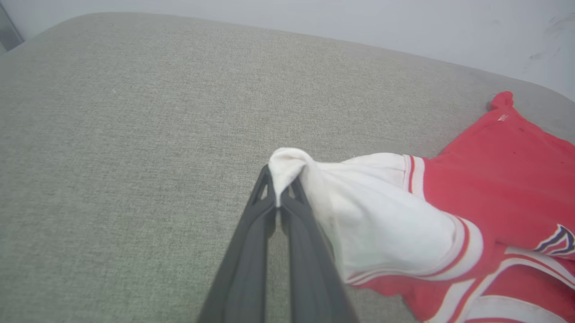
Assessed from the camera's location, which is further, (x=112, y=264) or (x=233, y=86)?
(x=233, y=86)

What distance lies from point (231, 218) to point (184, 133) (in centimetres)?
8.9

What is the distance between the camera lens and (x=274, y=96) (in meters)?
0.243

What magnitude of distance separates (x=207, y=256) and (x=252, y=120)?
0.126 metres

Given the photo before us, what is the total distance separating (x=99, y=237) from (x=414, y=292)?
0.210m

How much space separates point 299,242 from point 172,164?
0.468ft

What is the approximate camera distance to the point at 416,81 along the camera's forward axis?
12.69 inches

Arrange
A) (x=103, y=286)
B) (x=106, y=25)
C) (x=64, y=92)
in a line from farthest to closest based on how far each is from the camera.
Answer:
(x=106, y=25) → (x=64, y=92) → (x=103, y=286)

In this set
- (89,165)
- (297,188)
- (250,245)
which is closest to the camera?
(250,245)

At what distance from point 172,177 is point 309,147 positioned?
117 millimetres

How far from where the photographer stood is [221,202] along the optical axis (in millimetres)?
160

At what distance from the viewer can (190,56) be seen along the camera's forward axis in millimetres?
273

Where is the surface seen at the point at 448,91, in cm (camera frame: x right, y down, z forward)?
(23.6, -9.2, 31.7)

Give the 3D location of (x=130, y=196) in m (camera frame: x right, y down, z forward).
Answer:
(-0.112, 0.030, 0.152)

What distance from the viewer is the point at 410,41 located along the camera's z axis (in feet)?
1.876

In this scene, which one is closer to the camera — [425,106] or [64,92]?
[64,92]

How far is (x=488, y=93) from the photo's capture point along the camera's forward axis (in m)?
0.345

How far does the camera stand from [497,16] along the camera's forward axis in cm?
52.2

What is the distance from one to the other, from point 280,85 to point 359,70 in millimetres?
132

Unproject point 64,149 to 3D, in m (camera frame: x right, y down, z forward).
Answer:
(-0.179, -0.004, 0.166)

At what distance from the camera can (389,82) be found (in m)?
0.304

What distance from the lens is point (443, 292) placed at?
5.47 inches

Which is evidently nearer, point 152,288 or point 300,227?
point 300,227
